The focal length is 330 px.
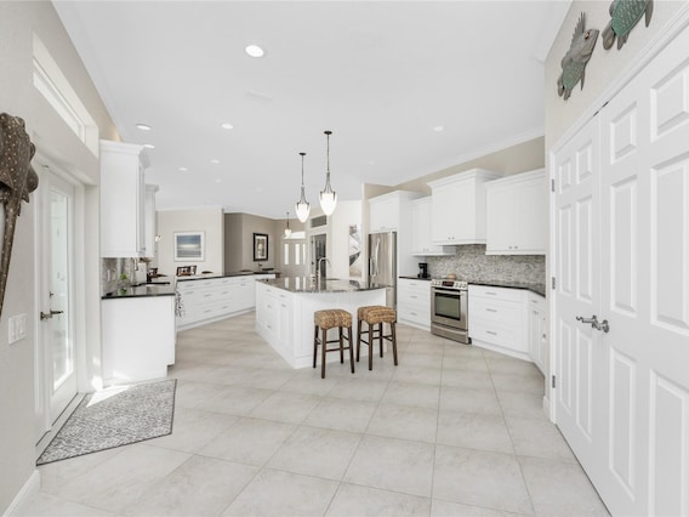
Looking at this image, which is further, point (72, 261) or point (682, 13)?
point (72, 261)

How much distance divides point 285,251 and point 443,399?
9.80 meters

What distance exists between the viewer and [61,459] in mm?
2209

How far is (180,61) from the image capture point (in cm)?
283

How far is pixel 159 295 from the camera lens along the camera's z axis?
3.60 meters

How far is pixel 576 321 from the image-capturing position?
6.62 ft

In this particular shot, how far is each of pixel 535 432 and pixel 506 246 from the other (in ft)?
8.65

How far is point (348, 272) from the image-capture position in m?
9.22

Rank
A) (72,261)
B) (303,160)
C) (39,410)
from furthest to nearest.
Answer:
(303,160) → (72,261) → (39,410)

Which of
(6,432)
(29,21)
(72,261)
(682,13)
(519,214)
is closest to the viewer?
(682,13)

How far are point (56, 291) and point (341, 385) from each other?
2.61 m

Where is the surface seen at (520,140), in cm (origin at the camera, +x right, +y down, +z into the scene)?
(242, -162, 445)

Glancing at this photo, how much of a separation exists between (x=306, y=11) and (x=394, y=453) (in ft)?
9.76

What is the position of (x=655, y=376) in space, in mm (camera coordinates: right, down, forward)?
(1210, 459, 1238)

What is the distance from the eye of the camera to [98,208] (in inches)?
133

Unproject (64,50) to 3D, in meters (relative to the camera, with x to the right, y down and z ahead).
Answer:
(-2.01, -1.50, 2.51)

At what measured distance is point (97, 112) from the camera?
3337 millimetres

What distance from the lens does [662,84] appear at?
120cm

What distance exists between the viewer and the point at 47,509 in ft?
5.84

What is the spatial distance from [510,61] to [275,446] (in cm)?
352

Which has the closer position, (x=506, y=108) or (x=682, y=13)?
(x=682, y=13)

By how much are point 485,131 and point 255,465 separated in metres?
4.43

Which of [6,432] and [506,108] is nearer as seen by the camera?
[6,432]
